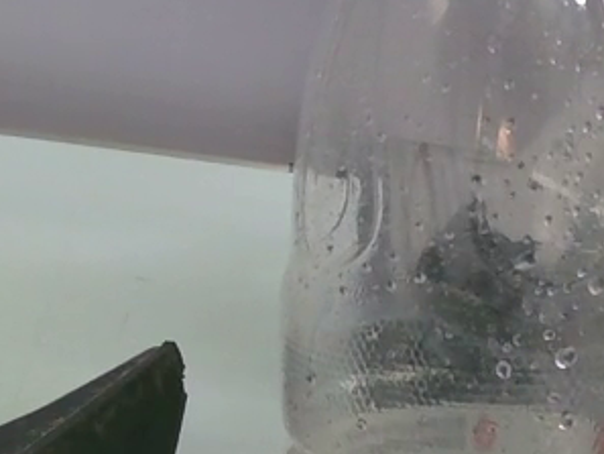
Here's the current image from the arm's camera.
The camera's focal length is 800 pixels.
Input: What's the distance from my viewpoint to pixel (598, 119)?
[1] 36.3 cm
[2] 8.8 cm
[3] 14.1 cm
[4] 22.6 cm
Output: [2] 8.8 cm
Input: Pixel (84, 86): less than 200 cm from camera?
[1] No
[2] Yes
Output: [2] Yes
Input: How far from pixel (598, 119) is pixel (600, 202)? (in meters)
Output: 0.010 m.
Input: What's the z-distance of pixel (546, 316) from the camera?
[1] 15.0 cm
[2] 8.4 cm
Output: [2] 8.4 cm
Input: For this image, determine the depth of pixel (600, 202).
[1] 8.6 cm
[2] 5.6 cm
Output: [1] 8.6 cm
